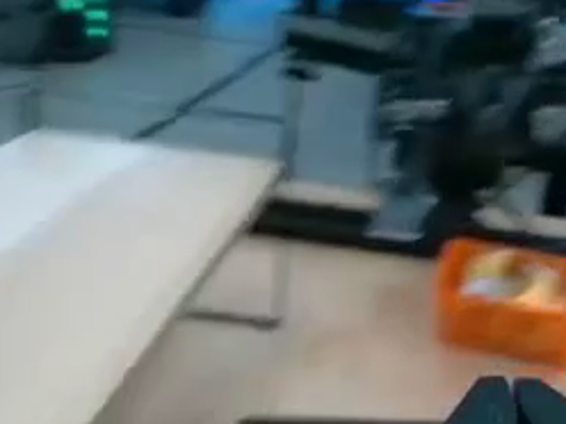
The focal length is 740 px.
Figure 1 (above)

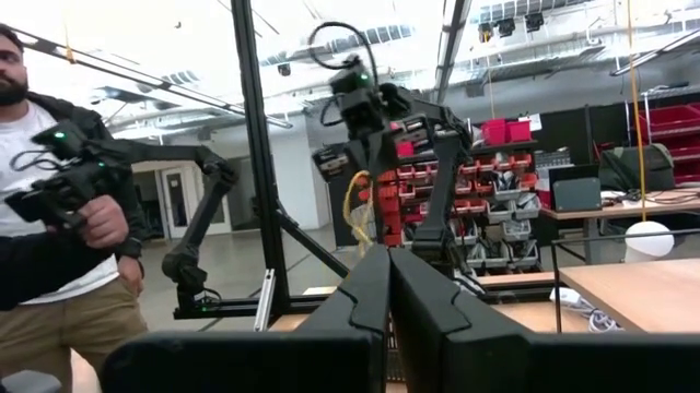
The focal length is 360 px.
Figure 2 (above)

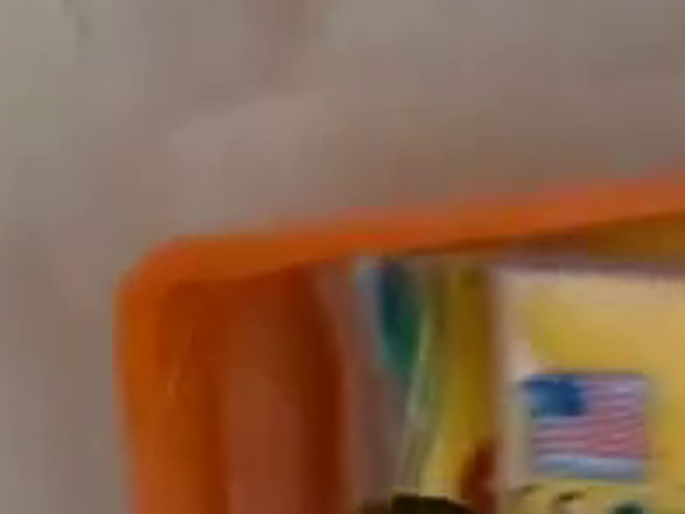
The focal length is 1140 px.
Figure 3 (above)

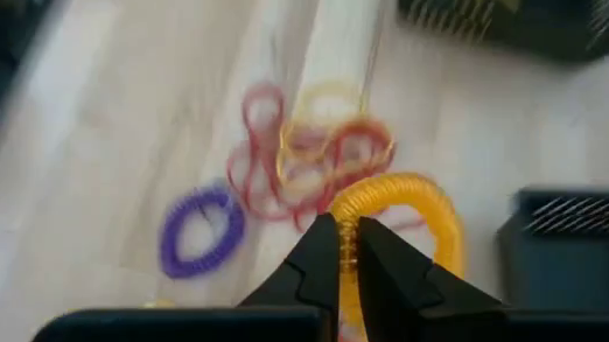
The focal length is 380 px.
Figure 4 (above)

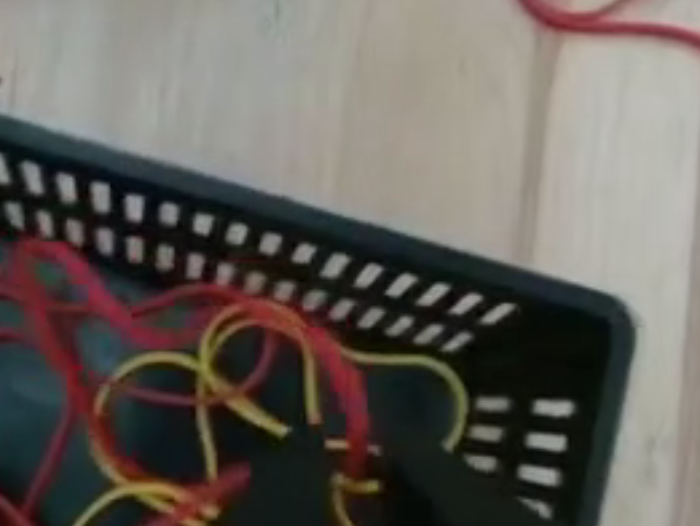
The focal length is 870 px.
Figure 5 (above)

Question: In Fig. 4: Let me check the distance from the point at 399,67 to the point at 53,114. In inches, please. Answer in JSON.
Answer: {"result_in": 9.1}

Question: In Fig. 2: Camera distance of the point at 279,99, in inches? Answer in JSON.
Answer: {"result_in": 175.7}

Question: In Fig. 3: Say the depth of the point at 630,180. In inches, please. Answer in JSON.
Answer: {"result_in": 8.1}

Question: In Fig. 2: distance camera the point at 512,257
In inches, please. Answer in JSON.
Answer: {"result_in": 86.8}

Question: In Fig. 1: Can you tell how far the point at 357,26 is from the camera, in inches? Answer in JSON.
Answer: {"result_in": 49.4}

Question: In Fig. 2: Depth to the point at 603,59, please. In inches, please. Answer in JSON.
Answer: {"result_in": 149.9}

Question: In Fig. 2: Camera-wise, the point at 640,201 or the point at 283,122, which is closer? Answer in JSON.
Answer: {"result": "point at 640,201"}

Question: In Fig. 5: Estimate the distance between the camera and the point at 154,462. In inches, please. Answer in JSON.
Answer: {"result_in": 8.1}

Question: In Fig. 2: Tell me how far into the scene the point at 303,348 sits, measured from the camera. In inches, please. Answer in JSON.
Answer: {"result_in": 1.4}

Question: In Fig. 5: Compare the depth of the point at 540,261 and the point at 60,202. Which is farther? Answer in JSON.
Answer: {"result": "point at 540,261"}

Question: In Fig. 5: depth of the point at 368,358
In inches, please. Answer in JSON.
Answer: {"result_in": 8.6}

